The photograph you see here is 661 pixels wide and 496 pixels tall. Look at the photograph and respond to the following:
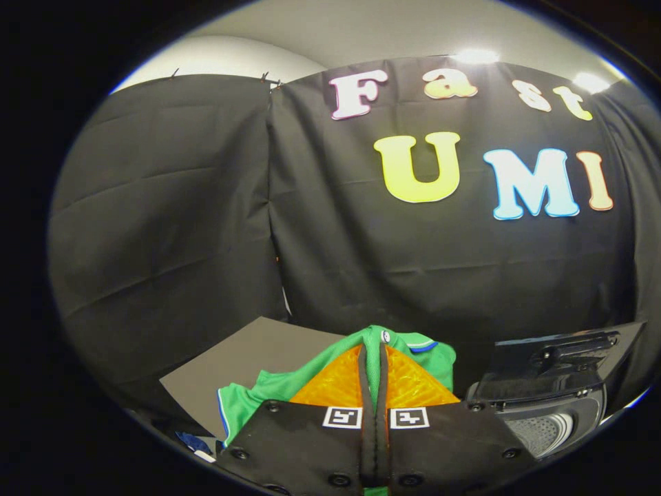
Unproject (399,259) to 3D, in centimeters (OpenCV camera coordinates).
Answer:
(26.5, 5.0, 84.0)

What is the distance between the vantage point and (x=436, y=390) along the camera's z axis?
70 millimetres

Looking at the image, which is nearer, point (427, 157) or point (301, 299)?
point (427, 157)

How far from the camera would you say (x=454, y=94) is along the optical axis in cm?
63.8

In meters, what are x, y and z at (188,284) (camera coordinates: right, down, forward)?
(-0.491, 0.127, 0.645)

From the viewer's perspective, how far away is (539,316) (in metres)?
0.577

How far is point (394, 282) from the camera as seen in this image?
2.835 feet

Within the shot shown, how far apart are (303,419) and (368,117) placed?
3.401ft

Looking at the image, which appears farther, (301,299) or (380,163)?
(301,299)

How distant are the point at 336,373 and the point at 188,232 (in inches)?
29.34

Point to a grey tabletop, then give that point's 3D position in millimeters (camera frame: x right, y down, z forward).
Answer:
(242, 358), at (-161, 206, 318)

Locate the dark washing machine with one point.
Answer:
(544,406)

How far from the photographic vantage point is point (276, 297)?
937 millimetres

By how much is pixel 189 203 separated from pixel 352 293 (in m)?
0.765

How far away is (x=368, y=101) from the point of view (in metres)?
0.789

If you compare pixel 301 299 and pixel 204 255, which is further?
pixel 301 299

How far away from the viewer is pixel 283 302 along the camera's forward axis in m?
0.966

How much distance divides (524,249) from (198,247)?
3.787ft

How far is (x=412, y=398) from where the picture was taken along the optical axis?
6.8cm
